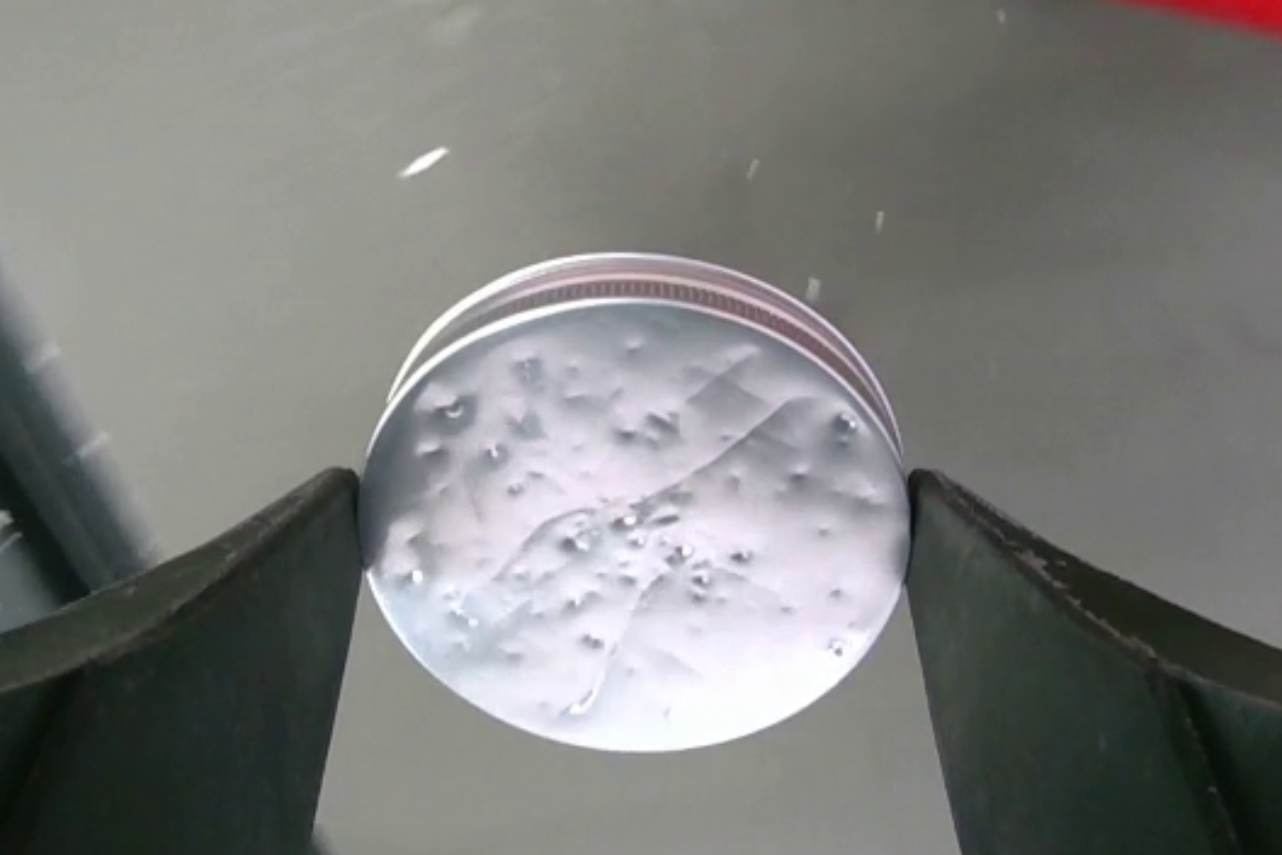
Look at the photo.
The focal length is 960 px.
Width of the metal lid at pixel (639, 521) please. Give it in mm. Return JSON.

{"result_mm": 80}

